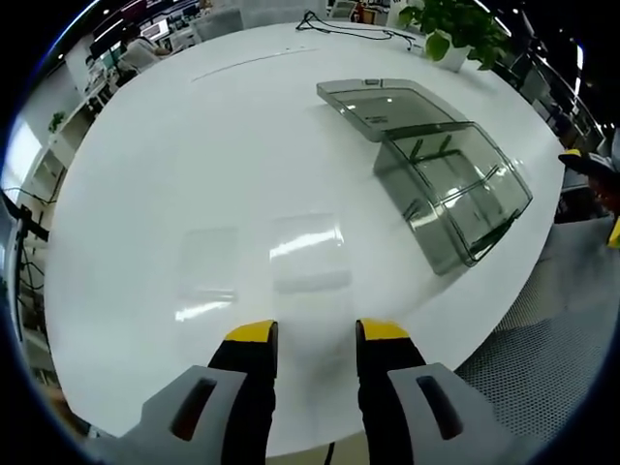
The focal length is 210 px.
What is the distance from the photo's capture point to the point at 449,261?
120mm

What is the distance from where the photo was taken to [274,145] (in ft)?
0.61

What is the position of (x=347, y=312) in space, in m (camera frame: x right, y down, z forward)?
(0.022, 0.054, 0.129)

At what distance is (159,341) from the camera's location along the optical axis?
0.11 metres

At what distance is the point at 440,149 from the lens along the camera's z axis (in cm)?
18.5

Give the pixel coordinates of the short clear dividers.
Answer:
[308,252]

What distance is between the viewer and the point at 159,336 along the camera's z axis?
0.11 m

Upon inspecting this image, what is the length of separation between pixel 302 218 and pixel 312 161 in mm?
59

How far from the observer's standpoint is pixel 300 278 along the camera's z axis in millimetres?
137

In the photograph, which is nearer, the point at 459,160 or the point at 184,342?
the point at 184,342

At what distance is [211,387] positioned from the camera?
4.7 centimetres

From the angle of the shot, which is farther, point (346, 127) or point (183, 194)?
point (346, 127)

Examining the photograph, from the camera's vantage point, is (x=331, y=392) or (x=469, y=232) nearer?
(x=331, y=392)

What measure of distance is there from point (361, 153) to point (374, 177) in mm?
31

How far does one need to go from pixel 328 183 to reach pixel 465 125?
181 millimetres

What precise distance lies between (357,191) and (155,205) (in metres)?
0.20

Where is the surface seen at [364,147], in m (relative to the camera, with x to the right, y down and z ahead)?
(0.050, -0.084, 0.189)

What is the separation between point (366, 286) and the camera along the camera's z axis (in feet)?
0.45
